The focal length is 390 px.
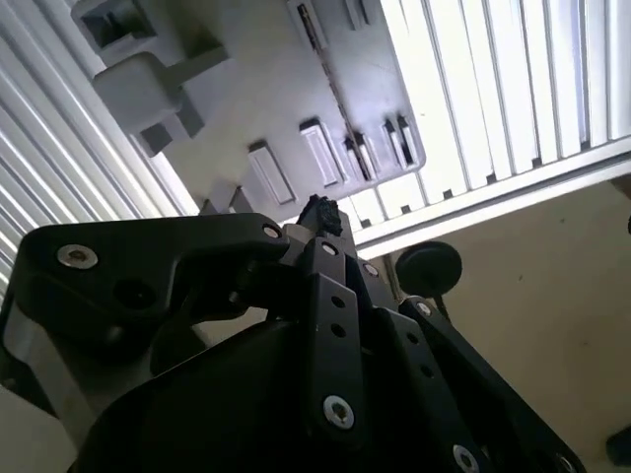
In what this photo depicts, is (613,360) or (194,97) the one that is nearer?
(194,97)

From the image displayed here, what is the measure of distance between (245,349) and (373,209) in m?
0.30

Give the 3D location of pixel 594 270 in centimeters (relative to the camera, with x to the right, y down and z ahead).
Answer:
(97.3, 12.1, 134.3)

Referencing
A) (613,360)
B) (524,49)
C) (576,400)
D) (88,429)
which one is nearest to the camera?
(88,429)

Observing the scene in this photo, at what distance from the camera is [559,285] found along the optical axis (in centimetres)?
138.2

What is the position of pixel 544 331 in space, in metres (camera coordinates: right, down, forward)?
(0.894, 0.372, 1.501)

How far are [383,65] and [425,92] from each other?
0.142 feet

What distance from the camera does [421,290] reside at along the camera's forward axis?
1.37 m

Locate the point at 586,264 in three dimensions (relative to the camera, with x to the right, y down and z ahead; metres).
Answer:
(0.938, 0.099, 1.333)

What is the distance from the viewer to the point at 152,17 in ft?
0.92

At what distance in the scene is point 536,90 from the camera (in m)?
0.31

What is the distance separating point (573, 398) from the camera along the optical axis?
172.2cm

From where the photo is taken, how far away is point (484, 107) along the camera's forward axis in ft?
1.04

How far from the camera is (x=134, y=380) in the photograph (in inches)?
2.60

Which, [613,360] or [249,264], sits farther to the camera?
[613,360]

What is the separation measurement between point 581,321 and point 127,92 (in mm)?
1736

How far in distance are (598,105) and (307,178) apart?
24.5 cm

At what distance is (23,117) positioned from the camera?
12.75 inches

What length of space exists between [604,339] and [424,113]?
165.9 centimetres

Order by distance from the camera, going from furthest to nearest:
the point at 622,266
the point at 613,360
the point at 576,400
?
the point at 576,400, the point at 613,360, the point at 622,266

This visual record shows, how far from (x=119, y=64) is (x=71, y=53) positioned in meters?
0.17

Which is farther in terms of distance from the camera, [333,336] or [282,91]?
[282,91]

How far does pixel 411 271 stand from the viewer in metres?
1.33
